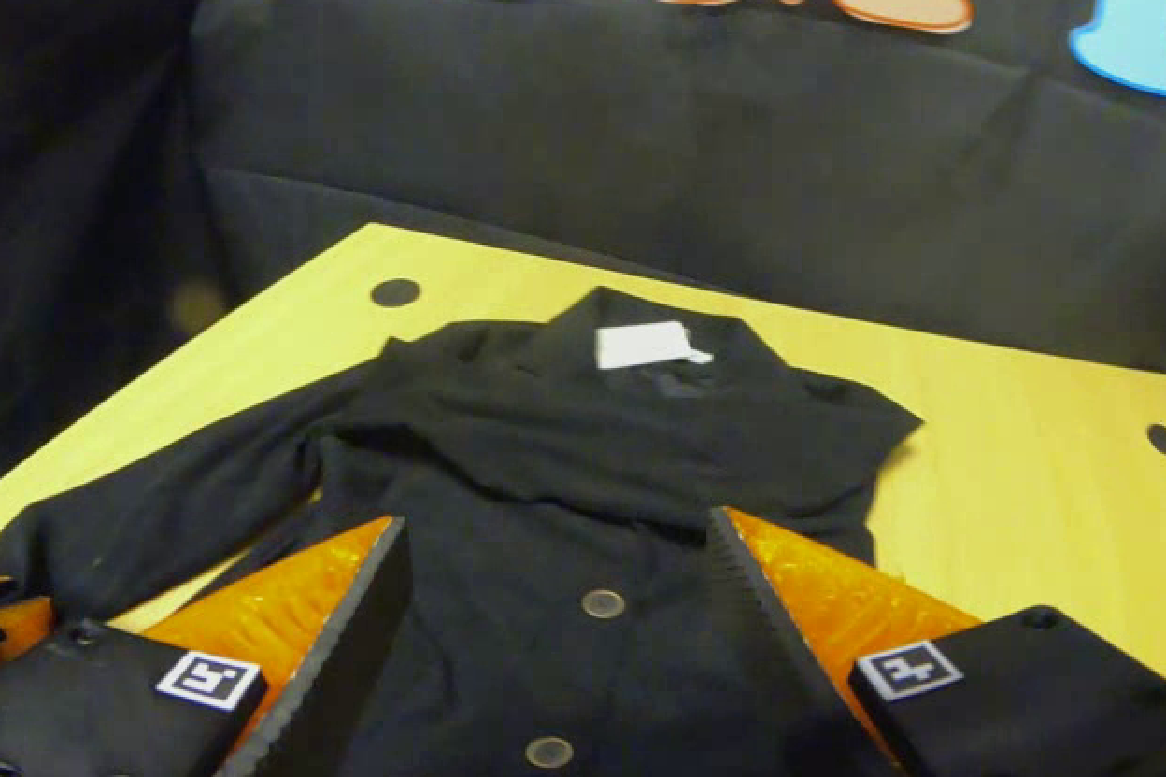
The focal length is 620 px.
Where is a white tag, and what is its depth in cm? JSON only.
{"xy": [641, 344], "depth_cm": 51.5}
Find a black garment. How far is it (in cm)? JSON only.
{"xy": [550, 460], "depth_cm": 33.3}
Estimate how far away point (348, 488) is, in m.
0.333
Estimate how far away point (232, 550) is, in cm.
29.3
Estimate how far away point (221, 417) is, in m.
0.401
